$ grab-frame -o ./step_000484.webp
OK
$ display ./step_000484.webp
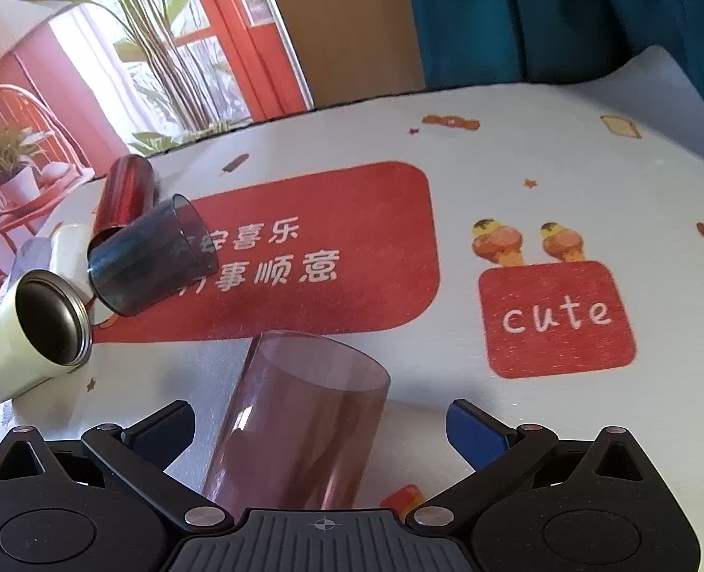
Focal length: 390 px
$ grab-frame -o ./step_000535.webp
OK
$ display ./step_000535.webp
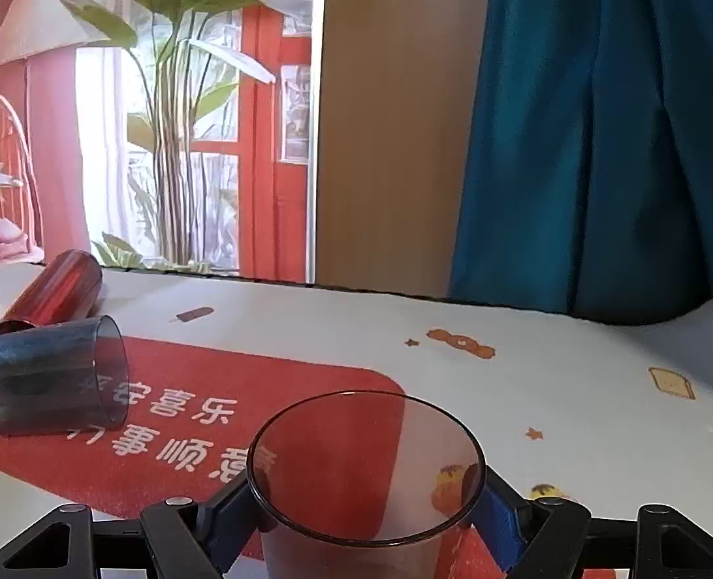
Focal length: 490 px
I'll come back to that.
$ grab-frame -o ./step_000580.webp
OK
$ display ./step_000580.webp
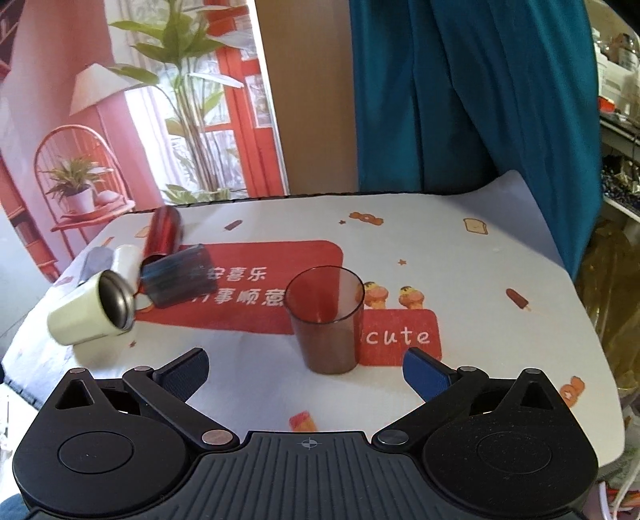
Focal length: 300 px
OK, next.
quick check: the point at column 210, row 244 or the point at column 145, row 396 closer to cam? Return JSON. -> {"answer": "point at column 145, row 396"}
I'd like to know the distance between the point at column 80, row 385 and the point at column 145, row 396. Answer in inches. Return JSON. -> {"answer_in": 1.0}
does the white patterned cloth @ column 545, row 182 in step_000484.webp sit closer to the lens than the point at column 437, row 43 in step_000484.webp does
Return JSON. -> {"answer": true}
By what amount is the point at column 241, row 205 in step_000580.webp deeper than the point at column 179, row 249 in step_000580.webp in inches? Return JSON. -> {"answer_in": 3.5}
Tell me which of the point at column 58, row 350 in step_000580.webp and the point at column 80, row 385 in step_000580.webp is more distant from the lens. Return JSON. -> {"answer": "point at column 58, row 350 in step_000580.webp"}
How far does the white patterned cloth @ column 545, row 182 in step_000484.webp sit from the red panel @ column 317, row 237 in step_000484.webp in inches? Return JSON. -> {"answer_in": 7.5}
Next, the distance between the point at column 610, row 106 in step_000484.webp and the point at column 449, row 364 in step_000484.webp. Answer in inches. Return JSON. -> {"answer_in": 14.6}
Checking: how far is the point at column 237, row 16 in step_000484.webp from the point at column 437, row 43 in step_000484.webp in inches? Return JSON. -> {"answer_in": 14.4}
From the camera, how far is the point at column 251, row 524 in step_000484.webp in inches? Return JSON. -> {"answer_in": 2.1}
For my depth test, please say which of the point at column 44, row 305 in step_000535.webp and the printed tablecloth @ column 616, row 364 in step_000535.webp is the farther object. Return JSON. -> {"answer": "printed tablecloth @ column 616, row 364 in step_000535.webp"}
